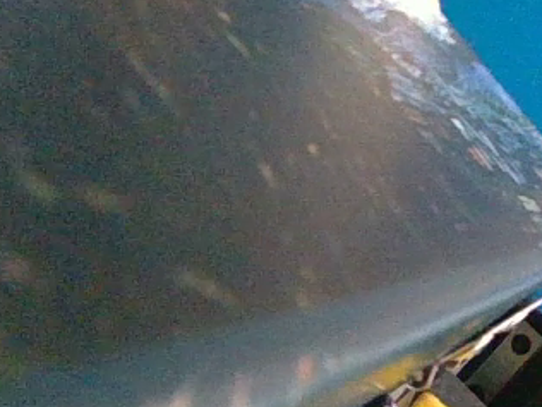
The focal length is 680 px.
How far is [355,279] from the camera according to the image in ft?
0.23

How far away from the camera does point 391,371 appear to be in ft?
0.23

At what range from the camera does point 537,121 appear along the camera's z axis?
1.888 feet

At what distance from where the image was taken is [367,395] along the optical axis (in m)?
0.07

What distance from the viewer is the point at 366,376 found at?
65 millimetres

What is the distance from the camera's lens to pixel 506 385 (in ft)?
0.59

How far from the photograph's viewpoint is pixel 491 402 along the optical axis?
18.1 cm
